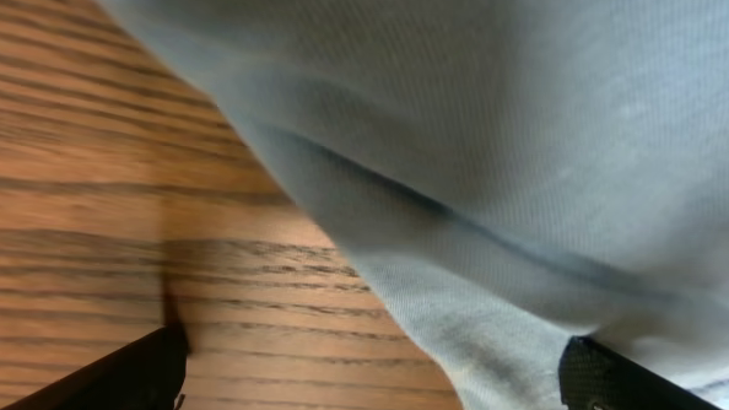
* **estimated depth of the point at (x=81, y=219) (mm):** 80
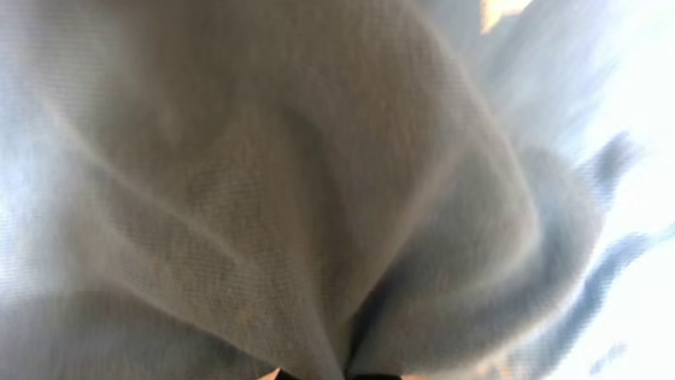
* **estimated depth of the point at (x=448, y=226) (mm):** 92
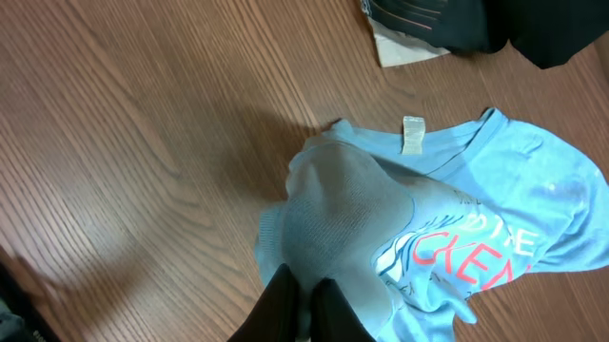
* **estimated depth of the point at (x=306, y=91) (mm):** 352
